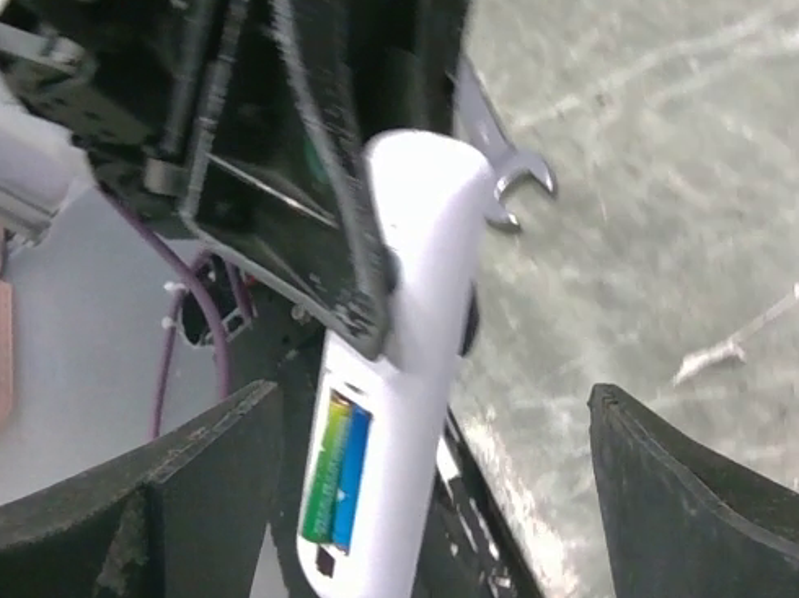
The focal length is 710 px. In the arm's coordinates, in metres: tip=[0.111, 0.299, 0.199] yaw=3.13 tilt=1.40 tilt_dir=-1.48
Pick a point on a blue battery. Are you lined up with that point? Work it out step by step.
Blue battery: pixel (353, 474)
Spot straight below the gripper: (683, 539)
Offset right in the picture ≈ -0.049 m
Offset up in the picture ≈ -0.003 m
Picture right, in the arm's axes = (cos(yaw), sin(yaw)) = (cos(3.13), sin(3.13)) = (-1.000, 0.012)
Picture up, in the arm's axes = (-sin(yaw), cos(yaw)) = (-0.012, -1.000)
Move = offset right × picture right + offset up × picture up = -0.049 × (-1.000, 0.012) + (-0.003) × (-0.012, -1.000) = (0.049, 0.002) m
Target = tip + move = (0.111, 0.299) + (0.049, 0.002) = (0.160, 0.301) m
Distance to move = √(0.049² + 0.002²) = 0.049 m
Lined up (within 0.02 m)? 0.049 ≥ 0.02, so no
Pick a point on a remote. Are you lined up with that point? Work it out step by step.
Remote: pixel (416, 341)
Spot straight below the gripper: (683, 539)
Offset right in the picture ≈ -0.017 m
Offset up in the picture ≈ 0.024 m
Picture right, in the arm's axes = (cos(yaw), sin(yaw)) = (cos(3.13), sin(3.13)) = (-1.000, 0.012)
Picture up, in the arm's axes = (-sin(yaw), cos(yaw)) = (-0.012, -1.000)
Move = offset right × picture right + offset up × picture up = -0.017 × (-1.000, 0.012) + 0.024 × (-0.012, -1.000) = (0.017, -0.024) m
Target = tip + move = (0.111, 0.299) + (0.017, -0.024) = (0.128, 0.275) m
Distance to move = √(0.017² + (-0.024)²) = 0.029 m
Lined up (within 0.02 m)? 0.029 ≥ 0.02, so no
